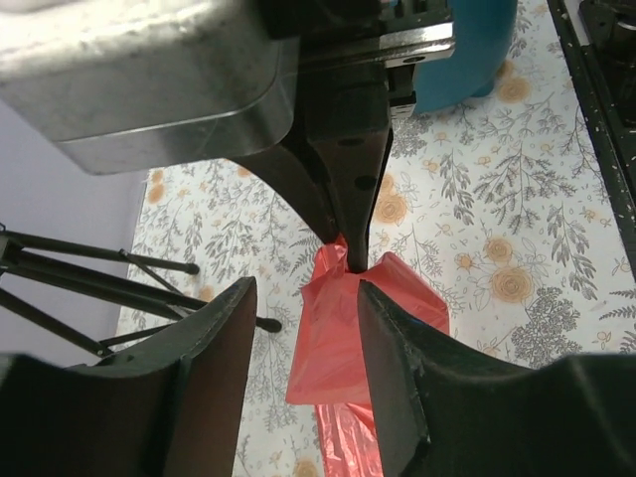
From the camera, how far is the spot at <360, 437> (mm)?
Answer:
Estimated at 426 mm.
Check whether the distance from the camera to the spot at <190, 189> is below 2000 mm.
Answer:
yes
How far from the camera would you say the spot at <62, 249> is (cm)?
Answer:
I'd estimate 38.6 cm.
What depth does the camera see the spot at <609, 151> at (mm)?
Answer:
429 mm from the camera.
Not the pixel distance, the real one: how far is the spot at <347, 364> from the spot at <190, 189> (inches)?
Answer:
approx 22.0 in
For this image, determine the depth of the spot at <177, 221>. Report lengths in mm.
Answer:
676 mm, roughly.
